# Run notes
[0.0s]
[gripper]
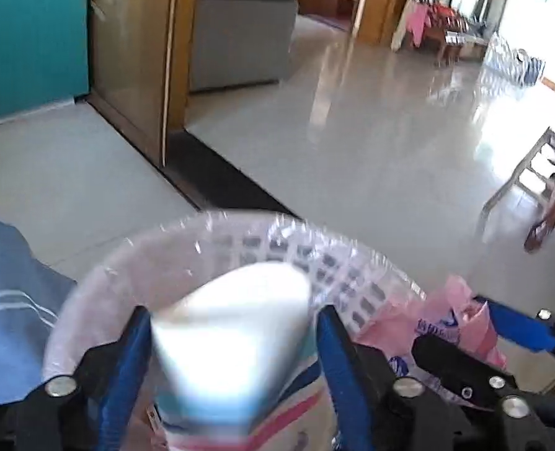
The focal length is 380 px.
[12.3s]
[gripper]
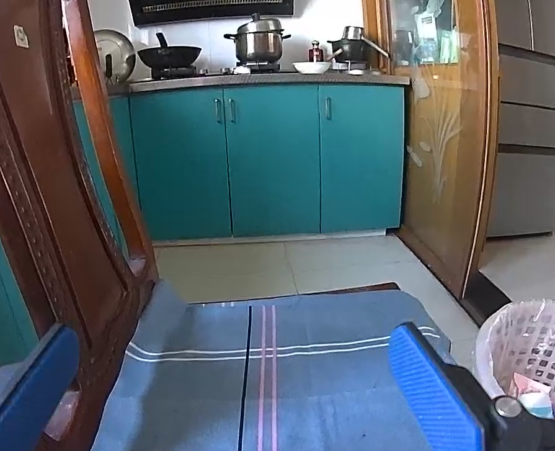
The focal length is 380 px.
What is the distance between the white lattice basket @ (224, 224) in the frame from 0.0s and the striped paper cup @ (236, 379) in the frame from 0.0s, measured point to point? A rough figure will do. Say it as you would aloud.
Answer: Twenty-three centimetres
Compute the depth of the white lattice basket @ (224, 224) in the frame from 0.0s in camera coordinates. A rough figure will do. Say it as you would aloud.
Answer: Thirty-one centimetres
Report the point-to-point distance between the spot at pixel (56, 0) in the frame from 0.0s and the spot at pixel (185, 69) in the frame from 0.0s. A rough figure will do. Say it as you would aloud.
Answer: Sixty-one centimetres
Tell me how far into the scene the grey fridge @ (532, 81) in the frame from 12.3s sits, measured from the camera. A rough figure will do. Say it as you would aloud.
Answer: One hundred fifty-one centimetres
